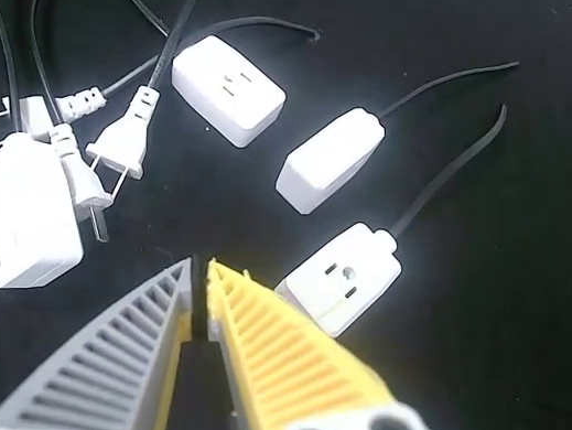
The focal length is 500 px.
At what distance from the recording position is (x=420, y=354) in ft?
0.717

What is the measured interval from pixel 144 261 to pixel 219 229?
0.112ft

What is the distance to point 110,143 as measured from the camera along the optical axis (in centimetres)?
20.1

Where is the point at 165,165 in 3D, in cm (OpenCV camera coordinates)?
(-5.3, -2.2, 21.9)

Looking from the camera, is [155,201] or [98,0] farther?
[98,0]

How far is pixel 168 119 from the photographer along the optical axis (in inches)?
8.98

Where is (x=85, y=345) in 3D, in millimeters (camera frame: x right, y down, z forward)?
(-37, 24, 92)

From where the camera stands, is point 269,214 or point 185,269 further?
point 269,214

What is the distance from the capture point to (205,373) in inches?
7.52

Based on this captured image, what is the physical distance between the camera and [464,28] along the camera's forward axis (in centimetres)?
30.4

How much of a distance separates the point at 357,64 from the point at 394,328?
14.0 centimetres

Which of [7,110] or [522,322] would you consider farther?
[522,322]

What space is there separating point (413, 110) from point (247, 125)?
100mm

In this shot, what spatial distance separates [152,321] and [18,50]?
0.589 feet

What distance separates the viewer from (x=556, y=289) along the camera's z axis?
252 mm

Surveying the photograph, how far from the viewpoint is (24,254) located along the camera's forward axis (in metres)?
0.163

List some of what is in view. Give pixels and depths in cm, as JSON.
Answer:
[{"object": "loose plugs", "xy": [120, 139], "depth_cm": 20.3}, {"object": "big white block", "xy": [22, 214], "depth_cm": 16.7}]

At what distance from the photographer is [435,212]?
0.249 m
